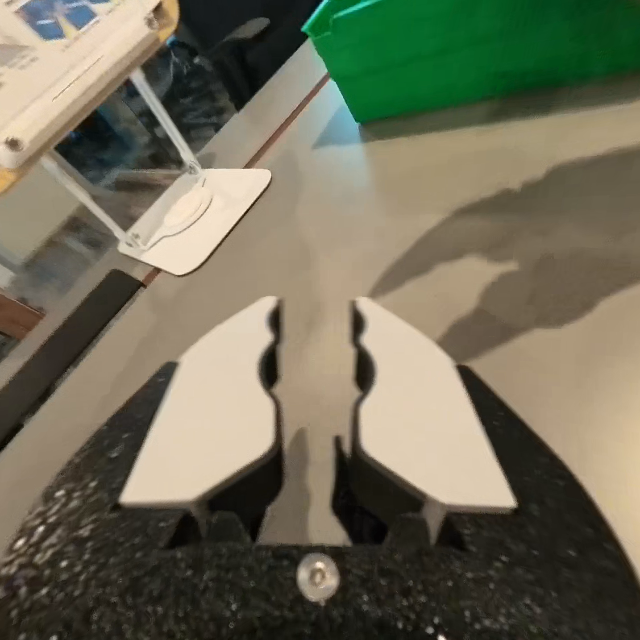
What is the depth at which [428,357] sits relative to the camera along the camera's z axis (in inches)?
3.85

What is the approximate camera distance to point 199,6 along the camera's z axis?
98.5cm

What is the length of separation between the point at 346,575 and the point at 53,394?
436mm

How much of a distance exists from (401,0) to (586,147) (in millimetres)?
178

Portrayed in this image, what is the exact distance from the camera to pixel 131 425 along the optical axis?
0.247 ft

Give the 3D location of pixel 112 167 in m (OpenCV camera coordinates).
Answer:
(-2.049, -1.500, 3.530)

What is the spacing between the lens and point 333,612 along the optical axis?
0.150 ft

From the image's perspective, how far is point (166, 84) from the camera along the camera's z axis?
2506mm

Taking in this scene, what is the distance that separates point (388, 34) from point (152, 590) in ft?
1.283

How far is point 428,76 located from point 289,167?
6.67 inches

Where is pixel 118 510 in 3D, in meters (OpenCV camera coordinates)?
(-0.035, 0.033, 0.060)

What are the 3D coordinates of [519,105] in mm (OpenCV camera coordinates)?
(165, -178, 305)

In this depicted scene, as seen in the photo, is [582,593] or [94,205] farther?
[94,205]

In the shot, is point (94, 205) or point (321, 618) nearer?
point (321, 618)

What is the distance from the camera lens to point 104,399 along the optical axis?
33.2 centimetres

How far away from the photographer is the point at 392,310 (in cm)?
24.5

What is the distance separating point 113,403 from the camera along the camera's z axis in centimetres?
32.3

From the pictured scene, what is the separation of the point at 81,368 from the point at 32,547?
15.37 inches

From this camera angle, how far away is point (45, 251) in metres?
3.034

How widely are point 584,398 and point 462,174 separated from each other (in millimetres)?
194
